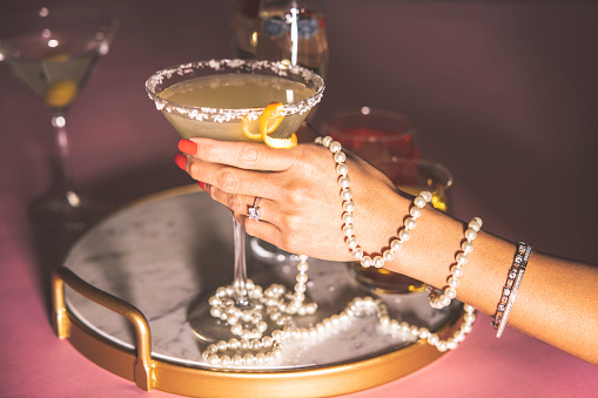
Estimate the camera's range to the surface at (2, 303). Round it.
0.73 m

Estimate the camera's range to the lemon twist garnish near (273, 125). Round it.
0.62 m

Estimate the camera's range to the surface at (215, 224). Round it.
0.81 m

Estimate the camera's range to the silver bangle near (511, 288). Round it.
0.62 m

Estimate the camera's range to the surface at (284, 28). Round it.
0.74 m

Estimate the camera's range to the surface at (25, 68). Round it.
0.88 m

